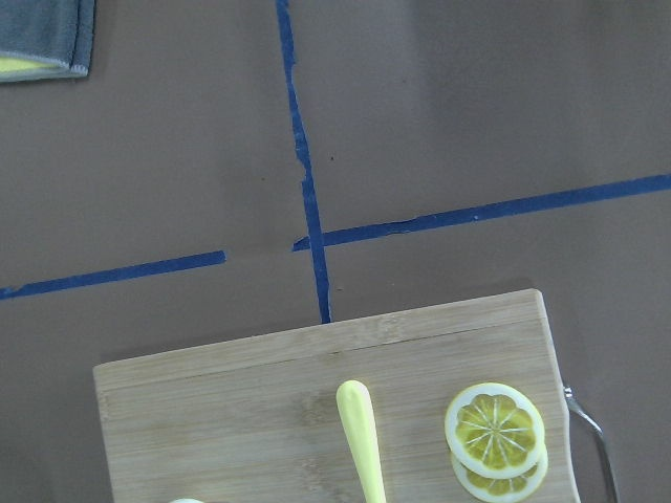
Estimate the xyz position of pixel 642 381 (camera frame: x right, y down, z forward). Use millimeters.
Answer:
(194, 84, 307)

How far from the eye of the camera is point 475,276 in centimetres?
33.0

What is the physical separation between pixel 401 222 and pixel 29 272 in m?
0.313

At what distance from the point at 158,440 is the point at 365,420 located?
15.9 centimetres

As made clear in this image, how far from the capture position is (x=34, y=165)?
408mm

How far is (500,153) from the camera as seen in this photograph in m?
0.328

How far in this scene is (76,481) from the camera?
1.292 ft

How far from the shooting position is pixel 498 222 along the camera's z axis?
12.90 inches

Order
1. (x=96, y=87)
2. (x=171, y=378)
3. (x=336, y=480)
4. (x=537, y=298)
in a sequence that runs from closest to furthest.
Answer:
(x=537, y=298)
(x=336, y=480)
(x=171, y=378)
(x=96, y=87)

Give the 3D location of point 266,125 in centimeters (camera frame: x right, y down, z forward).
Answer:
(-5.3, -9.4, 36.4)

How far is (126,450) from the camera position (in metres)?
0.365

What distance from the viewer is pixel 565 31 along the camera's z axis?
32.1 centimetres

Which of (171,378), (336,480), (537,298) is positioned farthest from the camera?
(171,378)

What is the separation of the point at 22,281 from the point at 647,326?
0.475 meters

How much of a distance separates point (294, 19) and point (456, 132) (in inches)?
5.84

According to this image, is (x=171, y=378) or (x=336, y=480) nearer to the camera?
(x=336, y=480)

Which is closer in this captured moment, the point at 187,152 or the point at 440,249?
the point at 440,249

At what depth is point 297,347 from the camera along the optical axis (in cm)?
33.9

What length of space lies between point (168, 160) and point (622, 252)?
33.1cm

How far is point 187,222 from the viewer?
37.7 centimetres

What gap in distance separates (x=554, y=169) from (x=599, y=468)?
196 mm

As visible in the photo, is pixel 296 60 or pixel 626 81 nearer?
pixel 626 81

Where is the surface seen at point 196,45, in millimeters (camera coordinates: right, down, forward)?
(-109, -159, 378)
